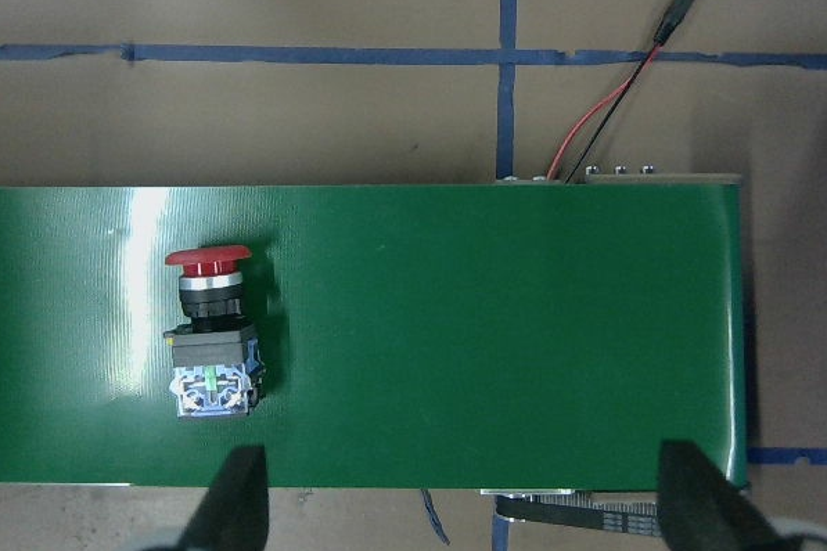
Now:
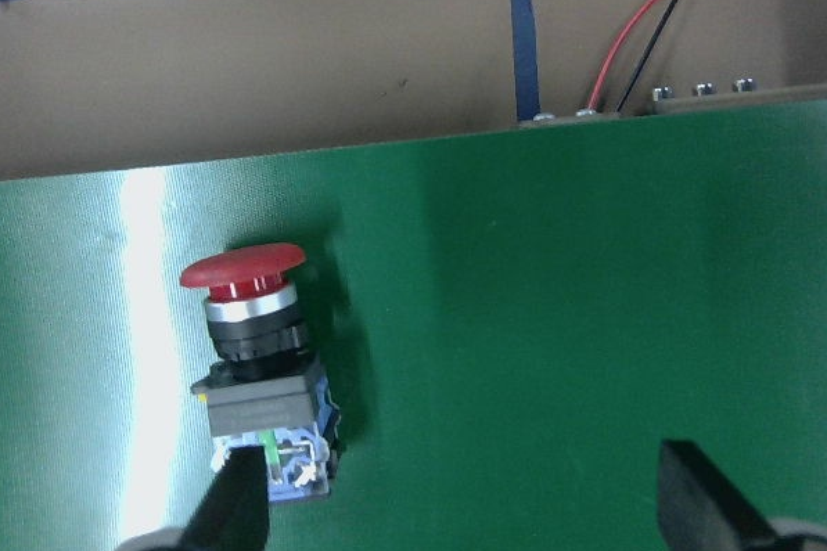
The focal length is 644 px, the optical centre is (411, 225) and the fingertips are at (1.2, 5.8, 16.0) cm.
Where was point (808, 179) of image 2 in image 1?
[686, 237]
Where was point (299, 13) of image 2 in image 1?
[345, 90]
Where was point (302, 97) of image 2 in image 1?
[339, 148]
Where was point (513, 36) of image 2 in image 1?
[497, 122]
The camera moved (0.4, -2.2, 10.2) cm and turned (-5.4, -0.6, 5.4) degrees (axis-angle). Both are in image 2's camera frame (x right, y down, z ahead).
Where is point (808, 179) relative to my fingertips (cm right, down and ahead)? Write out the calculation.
Same point in image 1: (686, 237)
Lens distortion: small
Without the rotation = (686, 237) rotated by (5.4, 0.6, -5.4) degrees = (692, 150)
Parallax in x = 692 − 808 = -116 px
Pixels from centre = 692 − 411 = 281 px
Depth = (focal length × move right − pixels from centre × move ahead) ÷ parallax = (644 × 0.4 − 281 × 10.2) ÷ (-116) = (257.6 − 2866.2) ÷ (-116) = -2608.6 ÷ (-116) = 22.5 cm
Right of the camera = (x − centre x) × depth ÷ focal length = (808 − 411) × 22.5 ÷ 644 = 13.9 cm
Down from the camera = (y − centre y) × depth ÷ focal length = (179 − 225) × 22.5 ÷ 644 = -1.6 cm
Offset = (right, down, depth) − fingertips = (13.9, -1.6, 22.5) − (1.2, 5.8, 16.0) = (12.7, -7.4, 6.5) cm
Between the fingers? no
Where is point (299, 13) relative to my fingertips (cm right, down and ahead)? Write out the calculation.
Same point in image 1: (345, 90)
Lens distortion: small
Without the rotation = (345, 90) rotated by (5.4, 0.6, -5.4) degrees = (335, 32)
Parallax in x = 335 − 299 = 36 px
Pixels from centre = 335 − 411 = -76 px
Depth = (focal length × move right − pixels from centre × move ahead) ÷ parallax = (644 × 0.4 − (-76) × 10.2) ÷ 36 = (257.6 − (-775.2)) ÷ 36 = 1032.8 ÷ 36 = 28.7 cm
Right of the camera = (x − centre x) × depth ÷ focal length = (299 − 411) × 28.7 ÷ 644 = -5.0 cm
Down from the camera = (y − centre y) × depth ÷ focal length = (13 − 225) × 28.7 ÷ 644 = -9.4 cm
Offset = (right, down, depth) − fingertips = (-5.0, -9.4, 28.7) − (1.2, 5.8, 16.0) = (-6.2, -15.2, 12.7) cm
Between the fingers? no
